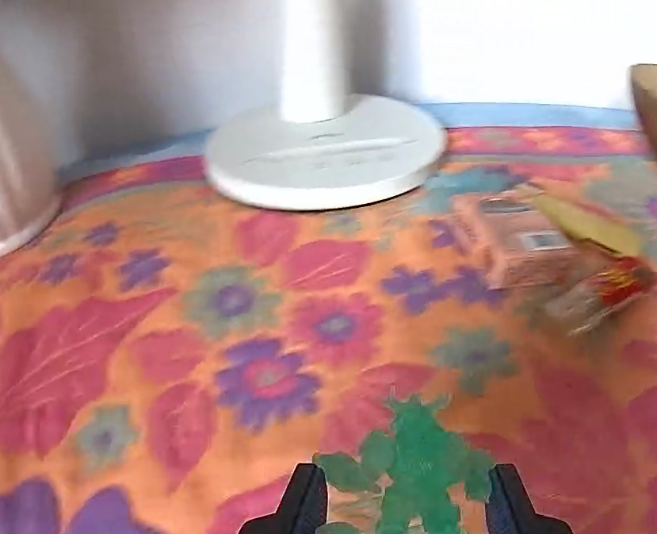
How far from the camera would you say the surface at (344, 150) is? The surface at (344, 150) is at a depth of 29.6 centimetres.
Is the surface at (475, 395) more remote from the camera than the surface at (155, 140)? No.
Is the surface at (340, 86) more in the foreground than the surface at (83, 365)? No.
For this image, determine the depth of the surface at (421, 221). The camera sees the surface at (421, 221) at a depth of 25.5 centimetres.
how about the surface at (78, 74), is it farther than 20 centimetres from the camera Yes.
